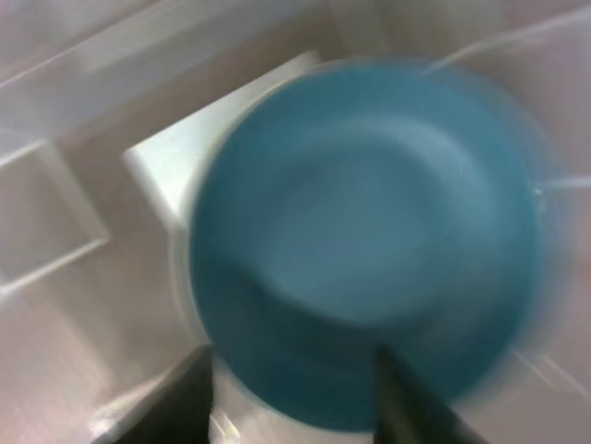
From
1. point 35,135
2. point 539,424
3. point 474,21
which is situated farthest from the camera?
point 539,424

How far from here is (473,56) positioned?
27.2cm

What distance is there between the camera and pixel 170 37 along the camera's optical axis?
0.24 meters

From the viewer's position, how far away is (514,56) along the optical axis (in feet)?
0.91

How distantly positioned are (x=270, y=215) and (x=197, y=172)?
2.19 inches

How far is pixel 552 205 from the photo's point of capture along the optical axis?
11.90 inches

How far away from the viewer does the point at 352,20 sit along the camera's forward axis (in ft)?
0.84

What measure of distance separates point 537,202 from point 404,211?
78mm

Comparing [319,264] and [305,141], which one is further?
[319,264]

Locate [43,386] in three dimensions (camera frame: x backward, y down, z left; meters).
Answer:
(-0.264, 0.112, 0.171)

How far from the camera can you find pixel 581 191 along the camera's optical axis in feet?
1.00

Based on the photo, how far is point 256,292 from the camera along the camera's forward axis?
255mm

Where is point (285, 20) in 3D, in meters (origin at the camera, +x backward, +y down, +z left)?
(-0.250, -0.127, 0.007)

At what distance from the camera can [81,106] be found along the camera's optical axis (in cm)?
23.9

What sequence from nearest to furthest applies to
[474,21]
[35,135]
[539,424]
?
1. [35,135]
2. [474,21]
3. [539,424]

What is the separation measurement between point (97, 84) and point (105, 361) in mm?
182

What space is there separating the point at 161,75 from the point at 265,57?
6.6 centimetres

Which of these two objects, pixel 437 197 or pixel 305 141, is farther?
pixel 437 197

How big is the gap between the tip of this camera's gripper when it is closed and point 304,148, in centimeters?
16.7

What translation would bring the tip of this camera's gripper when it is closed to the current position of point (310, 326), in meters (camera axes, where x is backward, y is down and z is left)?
(-0.171, 0.035, -0.013)

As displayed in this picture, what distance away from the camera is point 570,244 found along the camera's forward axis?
1.025ft

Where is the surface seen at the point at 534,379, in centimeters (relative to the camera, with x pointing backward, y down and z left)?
(-32.9, 12.8, -19.4)

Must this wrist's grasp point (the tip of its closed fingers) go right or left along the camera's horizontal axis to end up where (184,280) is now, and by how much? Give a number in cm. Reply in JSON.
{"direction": "left", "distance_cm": 7.2}

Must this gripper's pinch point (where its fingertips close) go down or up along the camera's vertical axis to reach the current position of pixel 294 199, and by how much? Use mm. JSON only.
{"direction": "up", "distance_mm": 49}

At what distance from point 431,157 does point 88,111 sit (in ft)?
0.71

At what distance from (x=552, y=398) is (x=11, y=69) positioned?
461 mm

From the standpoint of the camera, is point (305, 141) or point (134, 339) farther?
point (134, 339)
